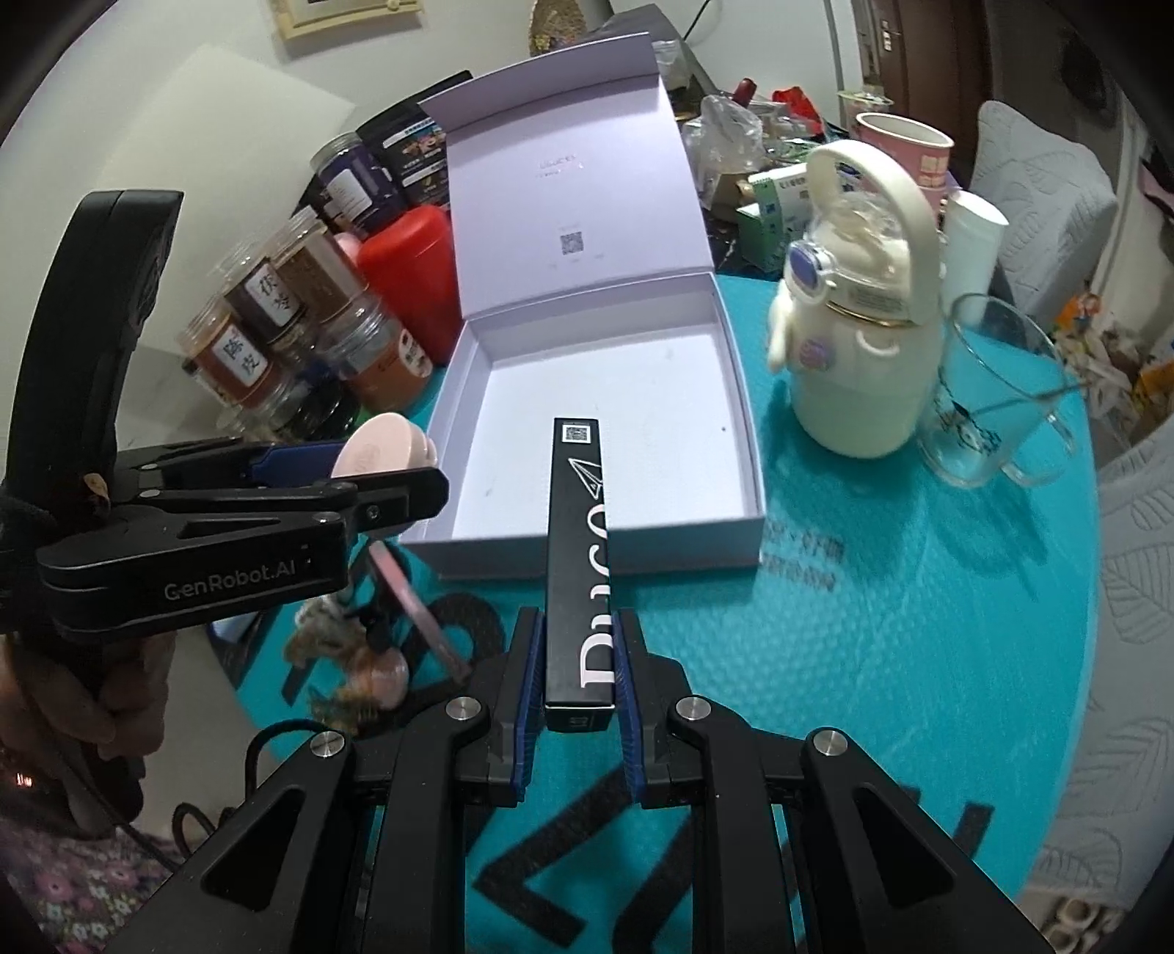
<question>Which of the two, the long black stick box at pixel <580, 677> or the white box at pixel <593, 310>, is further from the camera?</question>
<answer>the white box</answer>
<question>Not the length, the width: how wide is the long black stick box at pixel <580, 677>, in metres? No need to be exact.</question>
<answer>0.02 metres</answer>
